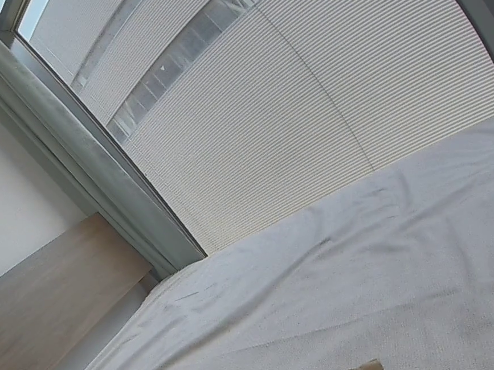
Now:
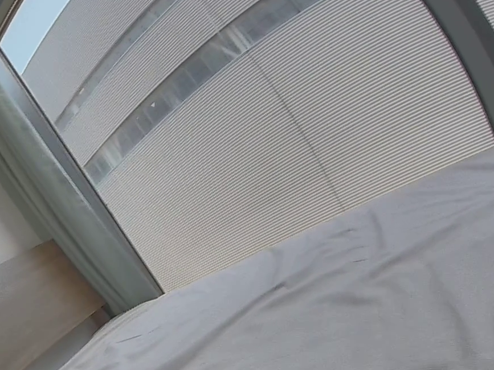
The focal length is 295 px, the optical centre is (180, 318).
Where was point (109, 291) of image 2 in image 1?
[156, 256]
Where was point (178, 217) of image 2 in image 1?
[217, 182]
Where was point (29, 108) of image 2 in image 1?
[58, 89]
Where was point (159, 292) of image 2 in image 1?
[203, 253]
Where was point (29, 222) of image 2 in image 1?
[72, 198]
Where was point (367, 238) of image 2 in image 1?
[396, 197]
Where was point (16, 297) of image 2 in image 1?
[72, 269]
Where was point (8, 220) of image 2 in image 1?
[52, 198]
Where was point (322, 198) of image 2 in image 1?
[352, 157]
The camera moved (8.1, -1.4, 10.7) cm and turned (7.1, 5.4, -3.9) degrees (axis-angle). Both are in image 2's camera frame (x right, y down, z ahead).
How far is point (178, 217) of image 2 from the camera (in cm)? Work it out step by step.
Match in image 1: (217, 182)
Lens distortion: too large to triangulate
Depth by eye ≈ 112.6 cm
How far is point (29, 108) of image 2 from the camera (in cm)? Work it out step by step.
Match in image 1: (58, 89)
Lens distortion: too large to triangulate
Depth by eye ≈ 108.9 cm
